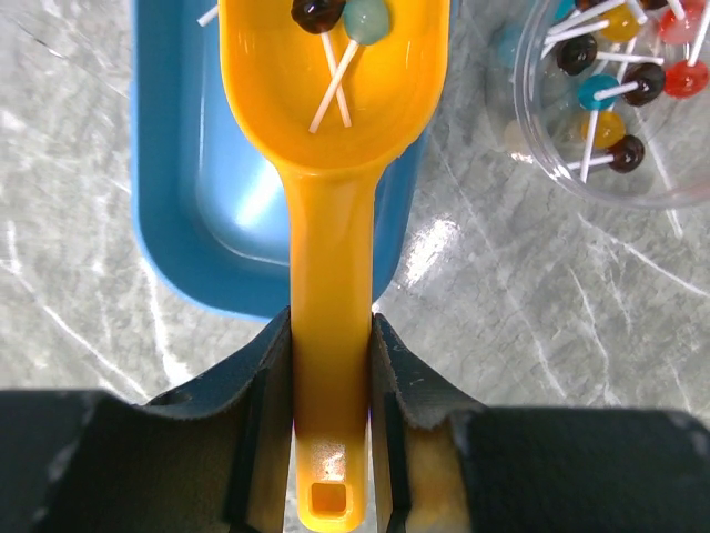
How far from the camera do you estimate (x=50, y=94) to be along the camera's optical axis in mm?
189

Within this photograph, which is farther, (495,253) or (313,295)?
(495,253)

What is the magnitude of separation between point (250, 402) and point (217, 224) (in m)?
0.14

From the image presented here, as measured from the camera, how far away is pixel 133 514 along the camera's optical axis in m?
0.04

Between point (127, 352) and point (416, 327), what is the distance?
158 millimetres

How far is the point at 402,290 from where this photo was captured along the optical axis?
0.21 metres

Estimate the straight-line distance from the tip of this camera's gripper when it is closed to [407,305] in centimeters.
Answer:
7.6

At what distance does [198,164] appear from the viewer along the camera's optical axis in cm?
19.2

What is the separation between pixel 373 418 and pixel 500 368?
142mm

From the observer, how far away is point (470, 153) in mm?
189

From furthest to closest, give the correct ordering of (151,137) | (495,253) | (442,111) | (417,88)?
(495,253)
(442,111)
(151,137)
(417,88)

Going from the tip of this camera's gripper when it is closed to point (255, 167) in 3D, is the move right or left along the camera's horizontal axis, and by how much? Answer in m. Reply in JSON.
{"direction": "left", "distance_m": 0.037}

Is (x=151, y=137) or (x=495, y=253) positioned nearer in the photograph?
(x=151, y=137)

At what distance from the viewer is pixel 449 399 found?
79 millimetres

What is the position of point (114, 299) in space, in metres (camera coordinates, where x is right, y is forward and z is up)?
(-0.124, 0.225, -0.016)

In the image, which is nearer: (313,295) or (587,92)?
(313,295)

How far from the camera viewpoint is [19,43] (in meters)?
0.18

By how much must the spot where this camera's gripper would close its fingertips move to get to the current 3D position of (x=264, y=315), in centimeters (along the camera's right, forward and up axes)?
(-3.0, 2.6, -0.1)

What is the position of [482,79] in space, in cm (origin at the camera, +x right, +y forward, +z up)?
(5.3, 17.8, 7.8)

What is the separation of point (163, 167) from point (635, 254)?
8.37 inches

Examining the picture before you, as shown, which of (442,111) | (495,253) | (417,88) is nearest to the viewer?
(417,88)

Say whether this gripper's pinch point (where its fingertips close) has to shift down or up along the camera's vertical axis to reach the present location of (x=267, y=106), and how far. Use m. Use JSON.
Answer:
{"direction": "up", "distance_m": 0.060}

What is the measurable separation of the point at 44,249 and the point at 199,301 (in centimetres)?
10.6

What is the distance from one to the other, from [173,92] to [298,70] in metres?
0.08

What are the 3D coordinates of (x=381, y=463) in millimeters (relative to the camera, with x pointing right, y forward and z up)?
(5, 83, -37)

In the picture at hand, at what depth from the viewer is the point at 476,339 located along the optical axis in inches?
8.75

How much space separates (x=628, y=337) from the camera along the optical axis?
217 millimetres
